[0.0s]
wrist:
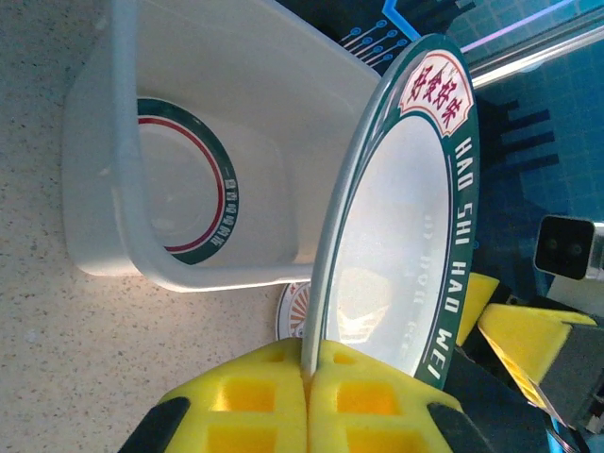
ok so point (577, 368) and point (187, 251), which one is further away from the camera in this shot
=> Point (187, 251)
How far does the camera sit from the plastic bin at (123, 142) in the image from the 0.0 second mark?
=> 19 centimetres
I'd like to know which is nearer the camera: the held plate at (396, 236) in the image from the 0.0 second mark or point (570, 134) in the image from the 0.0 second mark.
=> The held plate at (396, 236) in the image from the 0.0 second mark
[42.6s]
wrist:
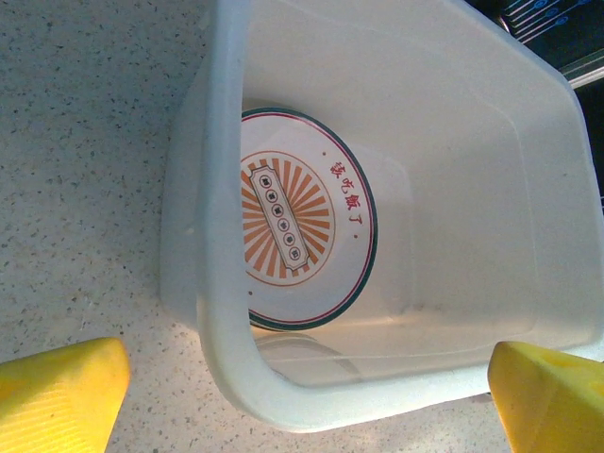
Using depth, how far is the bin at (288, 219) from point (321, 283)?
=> 6 centimetres
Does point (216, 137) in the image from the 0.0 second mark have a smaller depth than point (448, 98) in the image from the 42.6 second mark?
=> No
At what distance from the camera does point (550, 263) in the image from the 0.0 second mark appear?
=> 26 centimetres
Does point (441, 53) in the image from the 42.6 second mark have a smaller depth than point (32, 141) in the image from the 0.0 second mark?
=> Yes
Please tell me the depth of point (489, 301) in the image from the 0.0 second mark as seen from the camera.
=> 27 centimetres
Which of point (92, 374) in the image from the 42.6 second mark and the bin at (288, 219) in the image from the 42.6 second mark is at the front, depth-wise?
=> Point (92, 374) in the image from the 42.6 second mark
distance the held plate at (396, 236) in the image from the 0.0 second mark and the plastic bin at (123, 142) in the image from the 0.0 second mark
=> 15 centimetres
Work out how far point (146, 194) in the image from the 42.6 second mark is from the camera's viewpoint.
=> 28 centimetres
